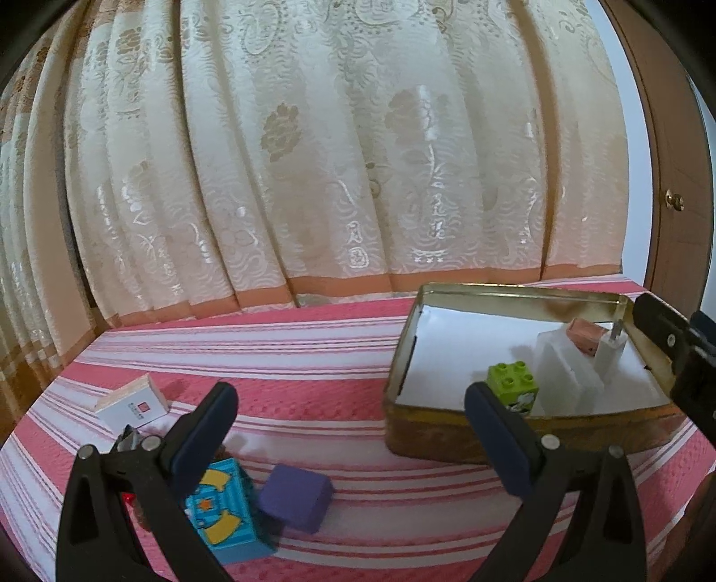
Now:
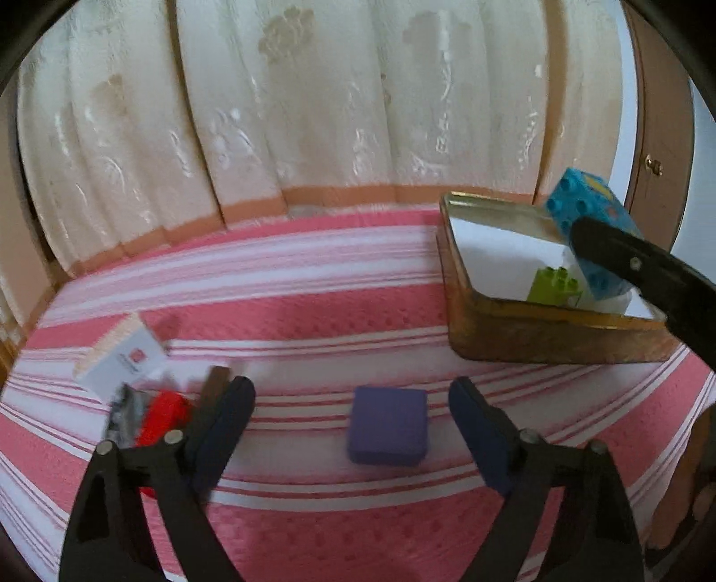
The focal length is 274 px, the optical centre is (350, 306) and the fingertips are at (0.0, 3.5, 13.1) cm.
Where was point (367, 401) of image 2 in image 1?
[280, 476]
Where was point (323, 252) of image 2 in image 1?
[308, 341]
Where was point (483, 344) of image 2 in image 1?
[406, 443]
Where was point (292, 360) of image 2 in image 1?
[251, 433]
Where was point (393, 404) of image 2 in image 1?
[297, 482]
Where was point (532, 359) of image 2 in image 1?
[466, 460]
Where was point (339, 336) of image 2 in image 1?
[292, 420]
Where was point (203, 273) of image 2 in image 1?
[209, 349]
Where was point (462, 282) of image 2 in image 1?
[389, 385]
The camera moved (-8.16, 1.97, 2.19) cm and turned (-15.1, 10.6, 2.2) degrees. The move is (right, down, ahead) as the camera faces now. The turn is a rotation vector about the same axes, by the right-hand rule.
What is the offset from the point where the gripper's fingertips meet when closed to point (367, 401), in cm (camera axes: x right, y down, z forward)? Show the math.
Match in image 1: (280, 476)
Lens distortion: too large to triangulate
Estimated depth ~ 14.3 cm
Right of the camera ~ 0.9 cm
Down from the camera ~ 5.2 cm
Offset = (right, down, depth) - fingertips = (0.9, 5.2, 14.3) - (0.0, 3.5, 13.1) = (0.9, 1.7, 1.2) cm
Would the fingertips close on that exact spot? no
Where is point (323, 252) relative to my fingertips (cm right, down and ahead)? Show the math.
Match in image 1: (308, 341)
Lens distortion: small
Corrected for the turn = (308, 341) rotated by (15.1, -10.6, -2.2) degrees = (254, 271)
Disparity in x = 254 - 323 = -69 px
Pixels from centre = 254 - 350 = -96 px
Depth = (focal length * move right - pixels from centre * move ahead) / disparity = (274 * (-8.16) - (-96) * 2.19) / (-69) = (-2235.84 - (-210.24)) / (-69) = -2025.6 / (-69) = 29.4 cm
Right of the camera = (x - centre x) * depth / focal length = (323 - 350) * 29.4 / 274 = -2.9 cm
Down from the camera = (y - centre y) * depth / focal length = (252 - 306) * 29.4 / 274 = -5.8 cm
Offset = (right, down, depth) - fingertips = (-2.9, -5.8, 29.4) - (0.0, 3.5, 13.1) = (-2.9, -9.3, 16.3) cm
Would the fingertips close on that exact spot? no
